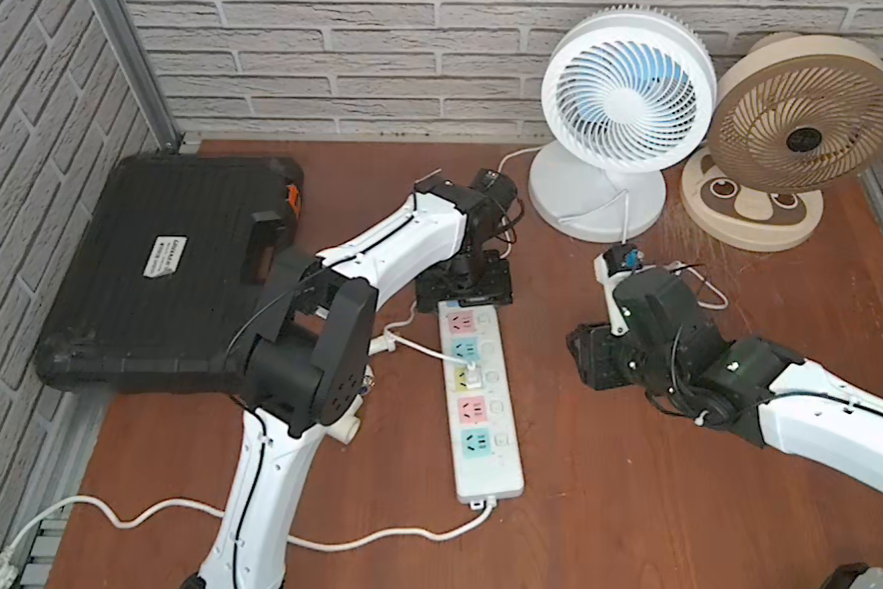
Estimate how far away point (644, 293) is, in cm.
64.9
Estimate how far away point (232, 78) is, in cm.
117.5
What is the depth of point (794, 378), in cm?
57.8
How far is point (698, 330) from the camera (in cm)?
64.1
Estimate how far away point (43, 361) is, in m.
0.891
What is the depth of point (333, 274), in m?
0.602
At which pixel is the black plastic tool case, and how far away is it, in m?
(175, 259), 0.982 m
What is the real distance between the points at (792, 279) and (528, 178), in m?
0.419
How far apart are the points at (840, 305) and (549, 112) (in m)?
0.505
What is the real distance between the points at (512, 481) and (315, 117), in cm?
67.7
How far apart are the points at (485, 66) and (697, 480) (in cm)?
67.4
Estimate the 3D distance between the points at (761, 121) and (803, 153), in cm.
8.0
